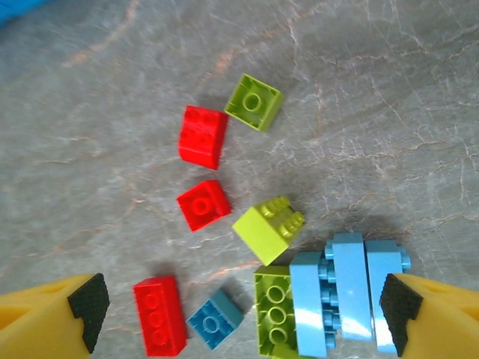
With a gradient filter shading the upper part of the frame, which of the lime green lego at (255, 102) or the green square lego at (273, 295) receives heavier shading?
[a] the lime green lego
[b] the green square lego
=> a
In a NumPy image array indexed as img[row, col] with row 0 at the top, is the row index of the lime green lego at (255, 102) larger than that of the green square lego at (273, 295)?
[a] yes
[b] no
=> b
